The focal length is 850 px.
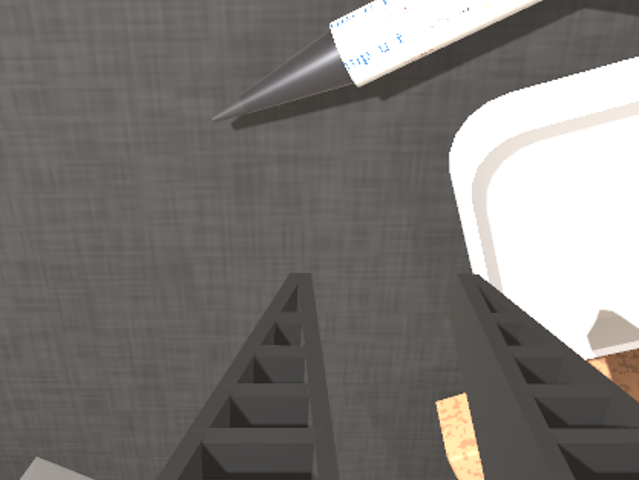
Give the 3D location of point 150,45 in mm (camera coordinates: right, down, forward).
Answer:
(-40, -46, 198)

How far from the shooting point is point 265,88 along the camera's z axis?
194 mm

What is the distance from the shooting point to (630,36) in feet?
0.664

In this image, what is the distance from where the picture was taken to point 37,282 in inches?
9.32

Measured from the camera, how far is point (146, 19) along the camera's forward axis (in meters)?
0.194

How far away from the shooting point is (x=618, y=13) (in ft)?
0.653

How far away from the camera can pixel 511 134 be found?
199 millimetres

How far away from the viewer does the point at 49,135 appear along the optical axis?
0.689 feet

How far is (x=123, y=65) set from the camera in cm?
20.0

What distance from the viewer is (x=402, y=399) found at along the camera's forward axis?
0.270 meters
